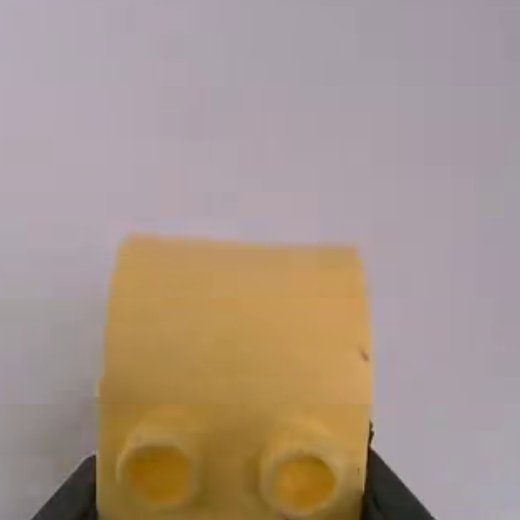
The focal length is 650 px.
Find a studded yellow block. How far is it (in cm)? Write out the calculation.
Position in the image: (235, 386)
Opposite edges: (100, 438), (366, 446)
Size in the image = √((366 - 100)² + (446 - 438)²) = 266 px
Physical size ≈ 2.9 cm
Depth = focal length · physical size / size in the image = 650 · 2.9 / 266 = 7.1 cm
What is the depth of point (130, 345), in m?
0.071
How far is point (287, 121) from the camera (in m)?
0.236
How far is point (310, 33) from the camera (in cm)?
24.2
